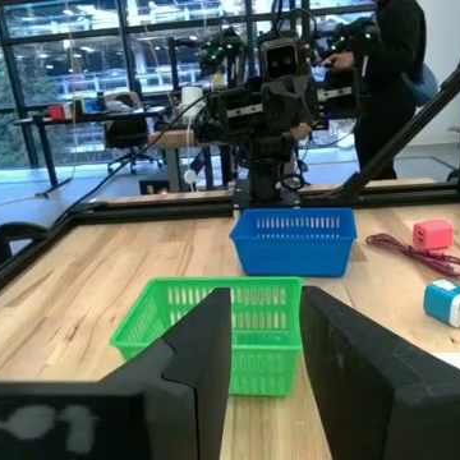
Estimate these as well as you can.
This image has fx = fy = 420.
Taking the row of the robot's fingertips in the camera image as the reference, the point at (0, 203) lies above it.
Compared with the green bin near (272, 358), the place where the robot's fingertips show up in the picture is higher.
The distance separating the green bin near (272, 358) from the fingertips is 211 millimeters.
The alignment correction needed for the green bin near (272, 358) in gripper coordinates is 20 millimeters right and 136 millimeters down.
